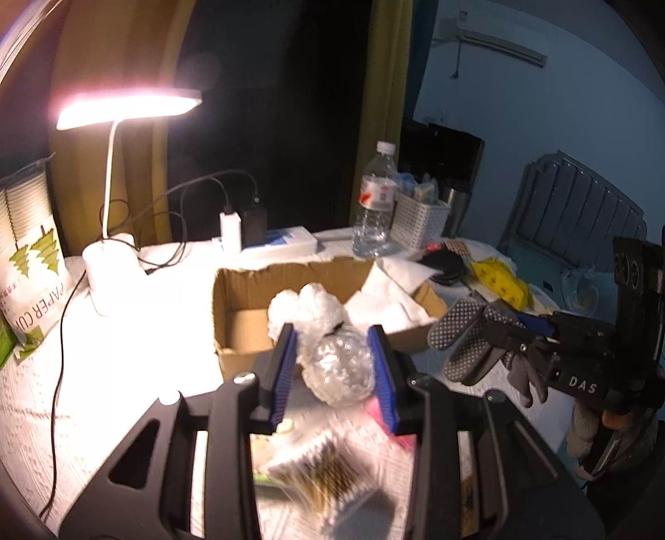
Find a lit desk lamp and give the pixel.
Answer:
(124, 108)

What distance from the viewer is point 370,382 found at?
0.375ft

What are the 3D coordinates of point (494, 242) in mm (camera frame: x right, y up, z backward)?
(1452, 229, -1909)

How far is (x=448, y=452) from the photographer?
0.046 meters

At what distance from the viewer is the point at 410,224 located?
1.787ft

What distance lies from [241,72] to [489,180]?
1976 millimetres

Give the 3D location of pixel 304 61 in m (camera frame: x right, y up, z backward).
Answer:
(-0.094, 0.740, -0.686)

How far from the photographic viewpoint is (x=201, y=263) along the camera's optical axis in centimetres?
39.5

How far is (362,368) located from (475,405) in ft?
0.193

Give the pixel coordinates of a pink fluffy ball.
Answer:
(373, 409)

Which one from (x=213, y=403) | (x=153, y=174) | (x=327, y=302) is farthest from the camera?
(x=153, y=174)

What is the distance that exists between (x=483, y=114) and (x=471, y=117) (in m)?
0.115

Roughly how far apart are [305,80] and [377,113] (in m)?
0.321

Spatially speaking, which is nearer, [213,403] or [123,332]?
[213,403]

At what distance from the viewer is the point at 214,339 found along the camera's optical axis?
0.200 meters

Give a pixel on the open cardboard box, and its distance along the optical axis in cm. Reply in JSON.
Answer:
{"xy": [237, 315], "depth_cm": 30.8}

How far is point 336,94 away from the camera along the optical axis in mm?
846

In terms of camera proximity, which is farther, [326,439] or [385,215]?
[385,215]

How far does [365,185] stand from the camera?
0.435 metres

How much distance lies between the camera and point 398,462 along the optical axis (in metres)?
0.183
